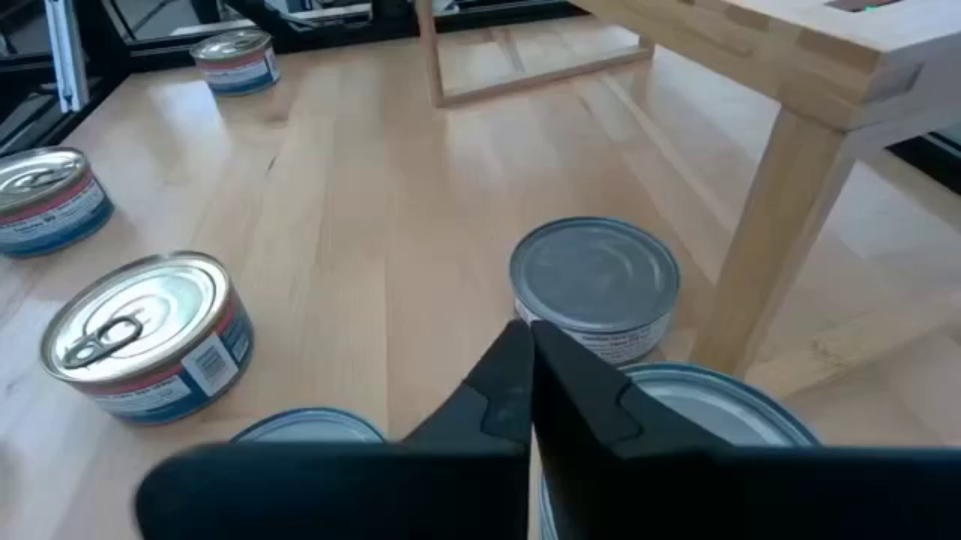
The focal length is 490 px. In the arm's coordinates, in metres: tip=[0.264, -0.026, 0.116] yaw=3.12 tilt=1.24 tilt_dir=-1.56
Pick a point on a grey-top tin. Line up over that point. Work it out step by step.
Grey-top tin: at (596, 285)
Going straight down, the gripper lands: below the picture
Offset right in the picture ≈ 0.043 m
Offset up in the picture ≈ 0.118 m
Picture right, in the arm's axes = (cos(yaw), sin(yaw)) = (cos(3.12), sin(3.12)) = (-1.000, 0.022)
Picture up, in the arm's axes = (-sin(yaw), cos(yaw)) = (-0.022, -1.000)
Move = offset right × picture right + offset up × picture up = 0.043 × (-1.000, 0.022) + 0.118 × (-0.022, -1.000) = (-0.046, -0.117) m
New position = tip + move = (0.264, -0.026) + (-0.046, -0.117) = (0.218, -0.143) m
Distance to move = √((-0.046)² + (-0.117)²) = 0.126 m
Lined up before the move (within 0.02 m)? 0.126 ≥ 0.02, so no
